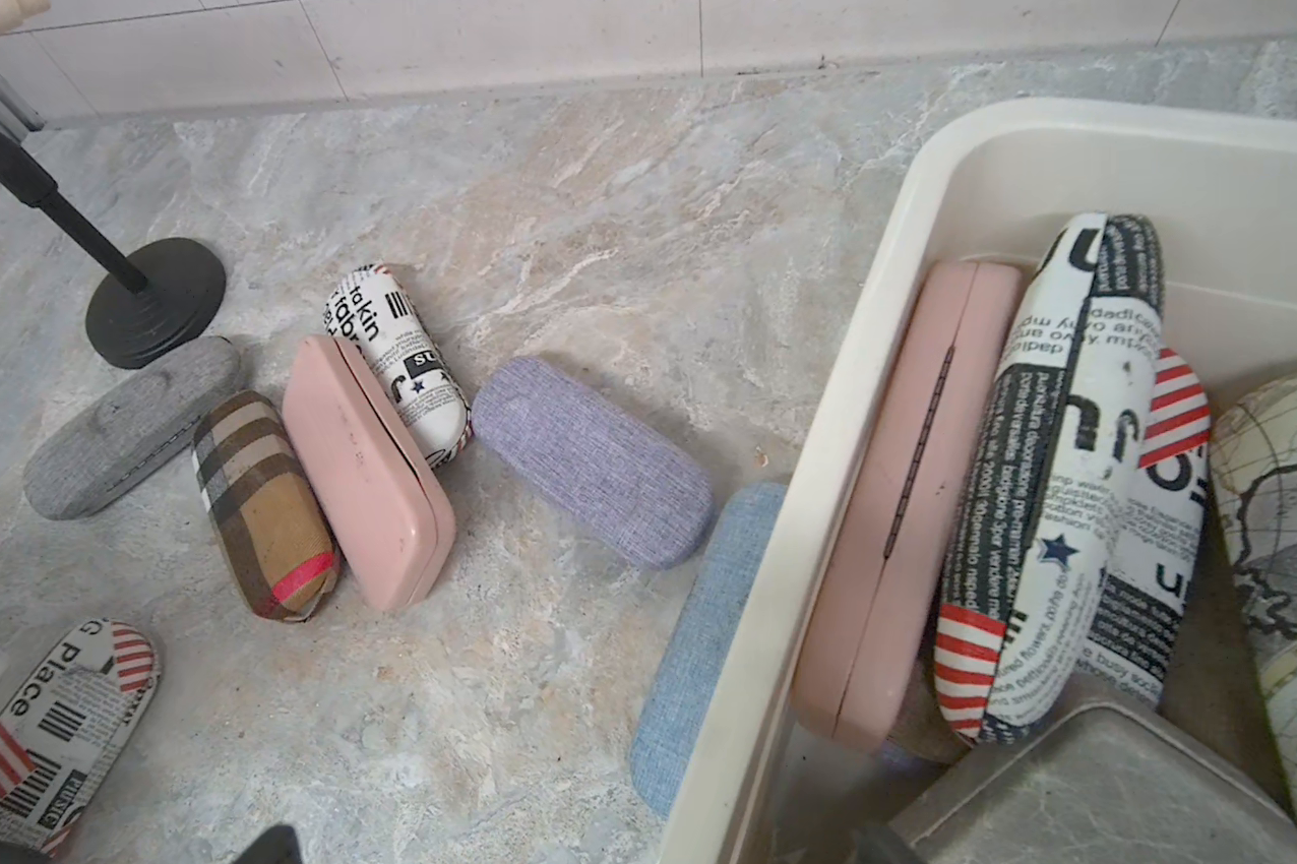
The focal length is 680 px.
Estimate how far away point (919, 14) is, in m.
0.49
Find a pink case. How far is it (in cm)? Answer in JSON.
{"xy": [376, 489], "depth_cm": 37.1}
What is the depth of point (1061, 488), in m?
0.18
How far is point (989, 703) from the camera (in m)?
0.18
